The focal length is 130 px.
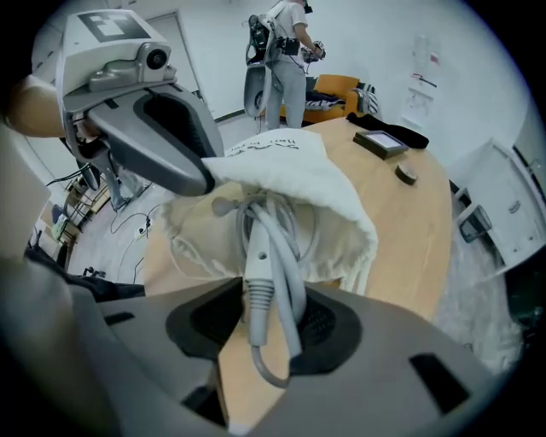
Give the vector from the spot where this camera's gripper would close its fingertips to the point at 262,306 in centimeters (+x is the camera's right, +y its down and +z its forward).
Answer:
(0.4, 1.0, -2.7)

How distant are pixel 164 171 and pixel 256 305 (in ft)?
0.35

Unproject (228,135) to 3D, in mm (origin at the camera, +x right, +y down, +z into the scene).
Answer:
(-601, -1276, 1741)

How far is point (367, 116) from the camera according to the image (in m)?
0.42

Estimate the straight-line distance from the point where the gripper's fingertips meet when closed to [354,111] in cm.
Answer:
139.5

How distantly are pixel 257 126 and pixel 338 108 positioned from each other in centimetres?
127.1

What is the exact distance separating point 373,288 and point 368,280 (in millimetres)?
11

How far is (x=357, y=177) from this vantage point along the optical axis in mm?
211

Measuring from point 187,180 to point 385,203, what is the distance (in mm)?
266

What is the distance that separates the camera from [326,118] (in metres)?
1.01

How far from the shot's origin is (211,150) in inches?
3.70

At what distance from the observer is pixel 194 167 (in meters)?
0.08

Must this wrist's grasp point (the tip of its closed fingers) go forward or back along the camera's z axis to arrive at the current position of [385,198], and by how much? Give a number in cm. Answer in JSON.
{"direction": "forward", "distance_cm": 6.9}

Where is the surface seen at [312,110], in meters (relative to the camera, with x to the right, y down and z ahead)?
(0.467, -1.105, 1.055)

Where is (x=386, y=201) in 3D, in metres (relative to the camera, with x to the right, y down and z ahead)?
(0.202, -0.029, 0.172)

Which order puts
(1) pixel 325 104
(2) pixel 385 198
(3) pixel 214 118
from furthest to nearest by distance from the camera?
(3) pixel 214 118, (1) pixel 325 104, (2) pixel 385 198

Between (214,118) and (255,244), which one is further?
(214,118)

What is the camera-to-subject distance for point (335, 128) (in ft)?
1.19

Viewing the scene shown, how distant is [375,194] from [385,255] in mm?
113

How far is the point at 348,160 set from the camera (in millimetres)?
244

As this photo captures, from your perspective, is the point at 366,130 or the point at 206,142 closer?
the point at 206,142

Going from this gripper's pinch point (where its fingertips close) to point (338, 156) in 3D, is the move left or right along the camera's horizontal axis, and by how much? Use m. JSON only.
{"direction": "right", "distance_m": 0.170}

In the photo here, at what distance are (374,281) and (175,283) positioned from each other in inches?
10.23

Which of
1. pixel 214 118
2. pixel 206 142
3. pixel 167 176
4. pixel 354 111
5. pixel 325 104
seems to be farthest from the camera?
pixel 214 118

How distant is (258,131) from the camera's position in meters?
1.63

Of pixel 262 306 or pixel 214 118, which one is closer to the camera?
pixel 262 306

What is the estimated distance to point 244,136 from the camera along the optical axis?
1601mm
